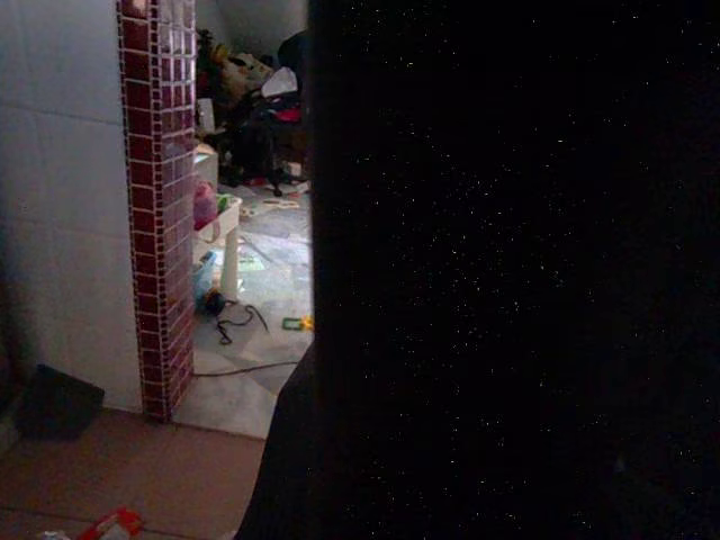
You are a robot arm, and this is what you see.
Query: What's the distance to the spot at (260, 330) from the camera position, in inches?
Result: That's 61.1 in.
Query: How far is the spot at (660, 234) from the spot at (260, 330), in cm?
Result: It's about 156.3 cm.
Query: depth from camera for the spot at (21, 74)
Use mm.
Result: The spot at (21, 74) sits about 821 mm away.
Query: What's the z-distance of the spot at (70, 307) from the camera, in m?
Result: The depth is 1.032 m.
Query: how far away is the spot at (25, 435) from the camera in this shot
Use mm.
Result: 1039 mm, roughly.
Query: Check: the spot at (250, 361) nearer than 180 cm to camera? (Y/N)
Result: Y
